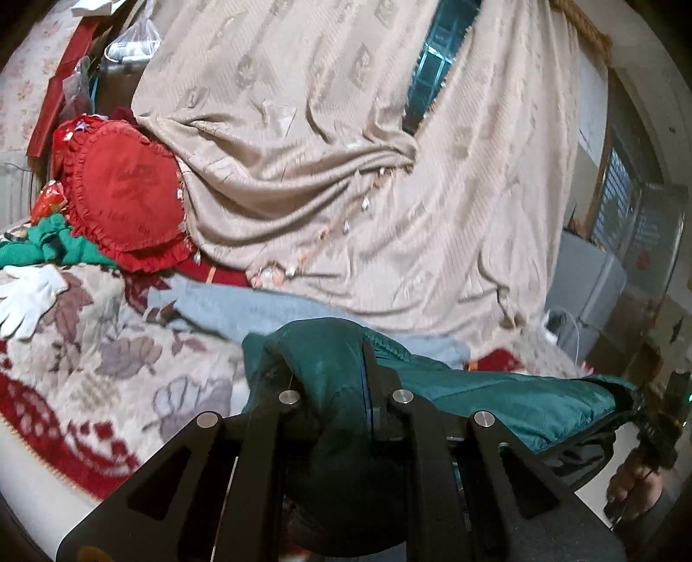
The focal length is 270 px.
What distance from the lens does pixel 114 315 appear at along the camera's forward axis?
364 mm

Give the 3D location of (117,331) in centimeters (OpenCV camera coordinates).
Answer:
(-41.5, 8.8, 35.4)

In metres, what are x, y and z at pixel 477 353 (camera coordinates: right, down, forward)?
(0.418, 0.217, 0.734)

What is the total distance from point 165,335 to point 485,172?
95.6 cm

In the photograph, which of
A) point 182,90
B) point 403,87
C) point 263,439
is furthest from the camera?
point 403,87

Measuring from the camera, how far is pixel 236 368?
1.287ft

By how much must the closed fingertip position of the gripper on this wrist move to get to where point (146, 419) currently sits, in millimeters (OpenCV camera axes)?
(-253, 140, 109)

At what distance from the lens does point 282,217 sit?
2.017ft

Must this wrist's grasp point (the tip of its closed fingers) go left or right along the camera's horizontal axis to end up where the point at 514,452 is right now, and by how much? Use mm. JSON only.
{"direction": "right", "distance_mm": 49}

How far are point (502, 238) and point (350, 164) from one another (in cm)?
57.6

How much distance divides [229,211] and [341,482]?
0.640m

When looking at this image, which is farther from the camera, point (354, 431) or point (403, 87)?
point (403, 87)

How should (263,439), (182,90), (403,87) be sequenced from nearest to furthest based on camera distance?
(263,439), (182,90), (403,87)

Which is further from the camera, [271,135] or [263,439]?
[271,135]

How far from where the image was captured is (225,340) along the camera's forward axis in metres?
0.447

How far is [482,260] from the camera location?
77.9cm

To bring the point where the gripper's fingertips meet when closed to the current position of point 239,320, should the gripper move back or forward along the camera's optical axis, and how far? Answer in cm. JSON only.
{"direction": "forward", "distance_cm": 36.0}

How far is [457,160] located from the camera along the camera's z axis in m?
0.745

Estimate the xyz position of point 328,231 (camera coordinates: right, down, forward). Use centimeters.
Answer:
(-3.7, -13.3, 66.4)

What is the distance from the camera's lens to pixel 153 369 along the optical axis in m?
0.315

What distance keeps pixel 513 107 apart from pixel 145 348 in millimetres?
1276

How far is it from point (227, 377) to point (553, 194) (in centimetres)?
136.4

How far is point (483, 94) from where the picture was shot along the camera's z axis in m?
0.684

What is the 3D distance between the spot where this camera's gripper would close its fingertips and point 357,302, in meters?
0.538

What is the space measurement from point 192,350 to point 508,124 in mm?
1118

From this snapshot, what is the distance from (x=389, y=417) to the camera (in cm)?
7.6
